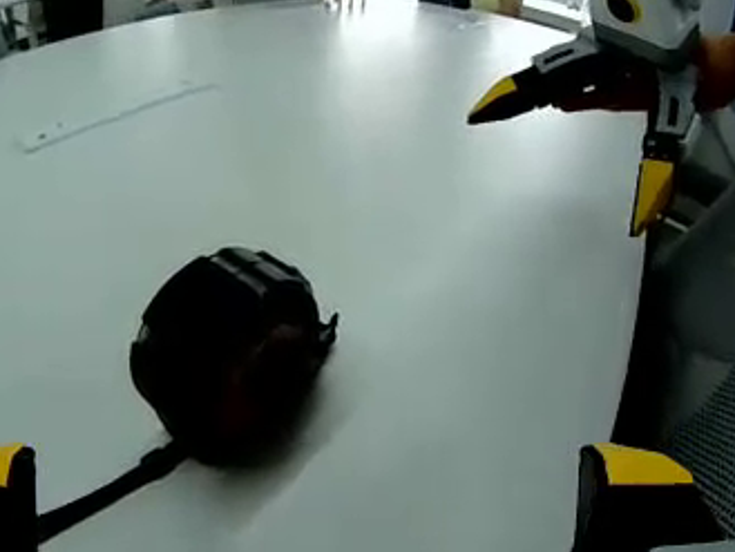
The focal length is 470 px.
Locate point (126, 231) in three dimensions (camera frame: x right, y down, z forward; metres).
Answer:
(-0.186, -0.032, 0.331)

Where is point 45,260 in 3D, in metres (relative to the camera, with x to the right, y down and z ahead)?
(-0.236, -0.007, 0.291)

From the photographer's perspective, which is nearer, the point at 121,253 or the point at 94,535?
the point at 94,535

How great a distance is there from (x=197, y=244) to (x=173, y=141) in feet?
0.631

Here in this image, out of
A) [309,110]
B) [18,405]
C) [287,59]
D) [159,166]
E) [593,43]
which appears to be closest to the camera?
[18,405]

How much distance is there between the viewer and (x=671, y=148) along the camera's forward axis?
254mm

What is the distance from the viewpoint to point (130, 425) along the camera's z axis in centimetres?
21.2

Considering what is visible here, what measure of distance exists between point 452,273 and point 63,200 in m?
0.334

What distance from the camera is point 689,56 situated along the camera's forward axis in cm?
25.3

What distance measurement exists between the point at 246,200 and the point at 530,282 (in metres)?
0.236

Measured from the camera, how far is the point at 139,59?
2.335ft

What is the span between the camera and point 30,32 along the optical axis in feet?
7.230

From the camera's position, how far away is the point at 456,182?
45.0cm

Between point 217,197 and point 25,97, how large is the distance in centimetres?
47.9

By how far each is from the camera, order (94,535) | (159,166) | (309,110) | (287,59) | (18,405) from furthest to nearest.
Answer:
(287,59), (309,110), (159,166), (18,405), (94,535)

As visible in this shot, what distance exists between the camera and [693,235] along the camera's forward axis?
0.321 m

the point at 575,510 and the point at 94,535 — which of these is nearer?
the point at 94,535

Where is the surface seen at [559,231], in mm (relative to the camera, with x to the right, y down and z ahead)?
(173, -37, 400)

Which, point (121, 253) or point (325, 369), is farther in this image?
point (121, 253)

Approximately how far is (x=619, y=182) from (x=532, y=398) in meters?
0.373

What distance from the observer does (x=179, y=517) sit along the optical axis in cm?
18.1

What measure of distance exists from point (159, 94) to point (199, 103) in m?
0.075

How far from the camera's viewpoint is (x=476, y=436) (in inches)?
9.27
